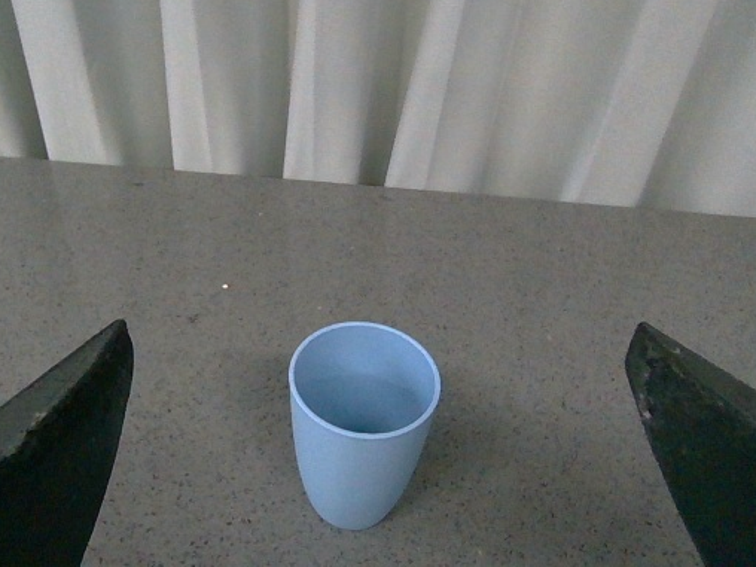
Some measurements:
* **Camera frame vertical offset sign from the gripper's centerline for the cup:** down
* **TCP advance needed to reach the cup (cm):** 18.6
